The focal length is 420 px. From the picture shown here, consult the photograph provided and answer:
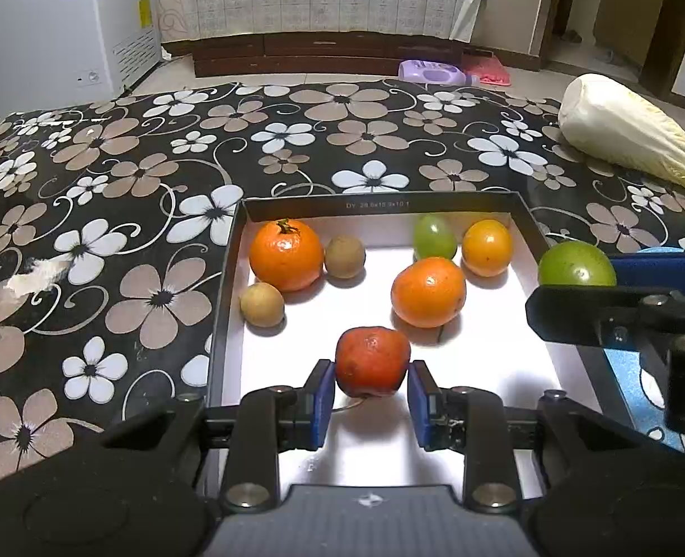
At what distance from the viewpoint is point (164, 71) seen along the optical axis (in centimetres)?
173.6

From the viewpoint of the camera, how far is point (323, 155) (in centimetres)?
35.2

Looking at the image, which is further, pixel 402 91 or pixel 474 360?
pixel 402 91

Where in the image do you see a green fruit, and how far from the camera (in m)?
(434, 235), 0.243 m

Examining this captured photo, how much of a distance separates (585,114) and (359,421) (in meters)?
0.349

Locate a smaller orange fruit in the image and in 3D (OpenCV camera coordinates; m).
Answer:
[486,247], at (0.084, -0.018, 0.236)

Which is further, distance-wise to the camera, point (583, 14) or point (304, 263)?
point (583, 14)

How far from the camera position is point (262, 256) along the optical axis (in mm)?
225

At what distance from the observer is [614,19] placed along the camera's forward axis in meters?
2.300

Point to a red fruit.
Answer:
(371, 361)

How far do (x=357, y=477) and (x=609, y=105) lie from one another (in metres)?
0.386

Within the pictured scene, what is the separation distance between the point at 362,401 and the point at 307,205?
0.116 metres

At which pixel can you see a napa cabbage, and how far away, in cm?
[633, 133], 32.2 cm

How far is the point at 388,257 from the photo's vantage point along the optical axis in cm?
26.4

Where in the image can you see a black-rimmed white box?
[373, 202]

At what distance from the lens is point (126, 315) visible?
0.234 m

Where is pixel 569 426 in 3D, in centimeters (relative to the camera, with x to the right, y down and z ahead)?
(4.8, 3.2, 7.5)

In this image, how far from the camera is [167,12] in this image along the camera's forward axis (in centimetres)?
168.1

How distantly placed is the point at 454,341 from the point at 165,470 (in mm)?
183

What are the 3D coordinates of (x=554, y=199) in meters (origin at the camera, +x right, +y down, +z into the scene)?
(0.179, -0.067, 0.319)

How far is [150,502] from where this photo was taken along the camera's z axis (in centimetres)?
5.5

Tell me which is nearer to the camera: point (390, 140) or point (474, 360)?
point (474, 360)
